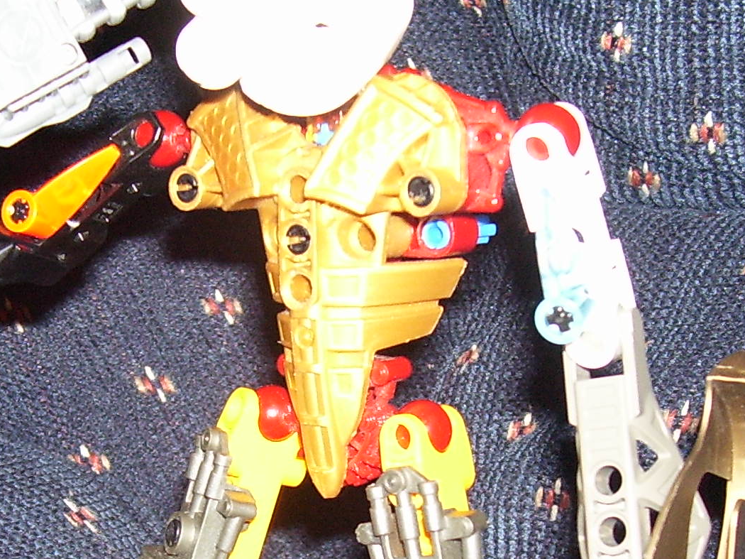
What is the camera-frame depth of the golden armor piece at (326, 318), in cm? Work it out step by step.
Opposite edges: (334, 110), (334, 497)
True span across the view ≈ 6.4 cm
Span in pixels = 497 − 110 = 387 px
Focal length ≈ 1790 px
Depth = focal length × true span ÷ span in pixels = 1790 × 6.4 ÷ 387 = 29.6 cm
